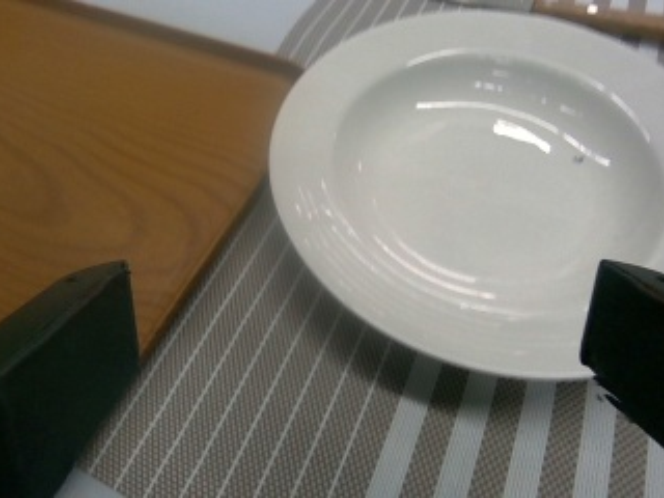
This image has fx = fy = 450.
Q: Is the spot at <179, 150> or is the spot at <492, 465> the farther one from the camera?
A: The spot at <179, 150>.
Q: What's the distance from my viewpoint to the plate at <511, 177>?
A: 0.236 metres.
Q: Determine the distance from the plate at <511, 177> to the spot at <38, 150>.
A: 0.267 metres.
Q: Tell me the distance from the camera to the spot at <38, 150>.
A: 0.257 metres.
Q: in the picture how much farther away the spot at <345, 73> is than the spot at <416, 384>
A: 0.053 metres.
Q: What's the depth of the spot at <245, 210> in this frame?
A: 0.235 metres.
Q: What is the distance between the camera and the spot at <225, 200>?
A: 0.237 metres.
